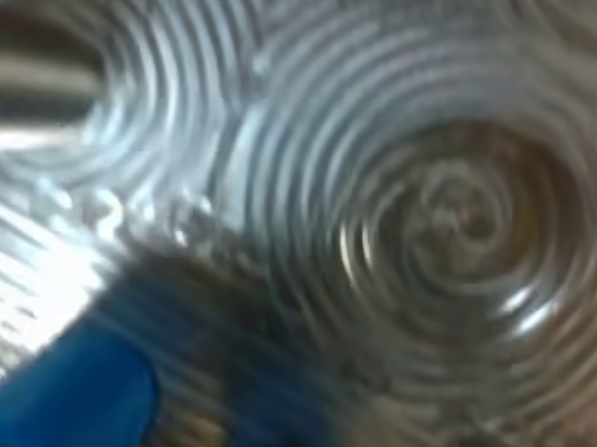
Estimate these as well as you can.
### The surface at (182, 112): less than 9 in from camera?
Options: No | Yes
Yes

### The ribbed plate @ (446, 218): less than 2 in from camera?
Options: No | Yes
No

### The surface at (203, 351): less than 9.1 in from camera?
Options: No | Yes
Yes

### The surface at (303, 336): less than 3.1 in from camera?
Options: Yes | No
No

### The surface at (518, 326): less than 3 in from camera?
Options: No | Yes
No

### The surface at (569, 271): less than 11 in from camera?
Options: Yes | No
Yes

